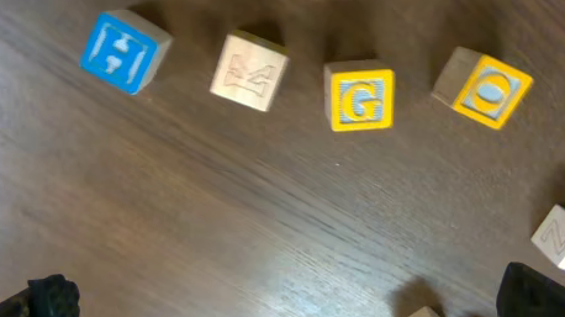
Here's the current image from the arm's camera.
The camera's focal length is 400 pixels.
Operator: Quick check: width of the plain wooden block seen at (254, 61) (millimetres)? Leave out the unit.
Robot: 31
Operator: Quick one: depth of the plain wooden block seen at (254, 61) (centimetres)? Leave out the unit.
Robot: 19.4
